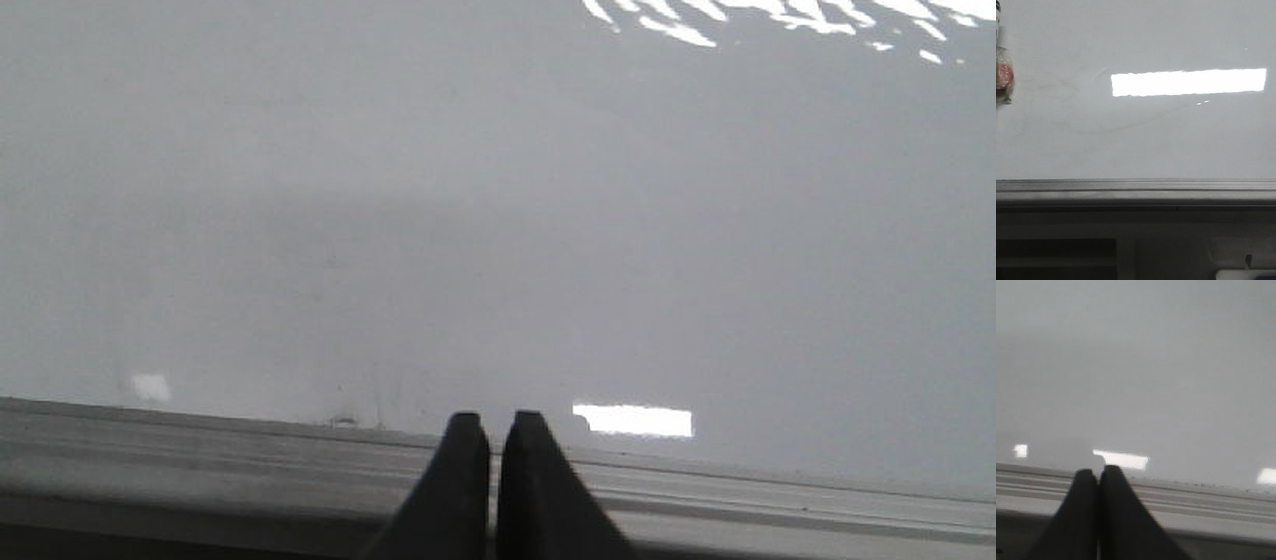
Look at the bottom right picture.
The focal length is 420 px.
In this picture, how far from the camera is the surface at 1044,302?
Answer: Roughly 17.9 cm.
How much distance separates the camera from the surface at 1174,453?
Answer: The surface at 1174,453 sits about 19.0 cm away.
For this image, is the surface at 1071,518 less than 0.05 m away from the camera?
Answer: no
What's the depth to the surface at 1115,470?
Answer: About 11.3 cm.
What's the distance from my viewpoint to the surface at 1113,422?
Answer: 18.6 cm or so.
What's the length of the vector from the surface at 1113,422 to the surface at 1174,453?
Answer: Close to 3.0 cm.
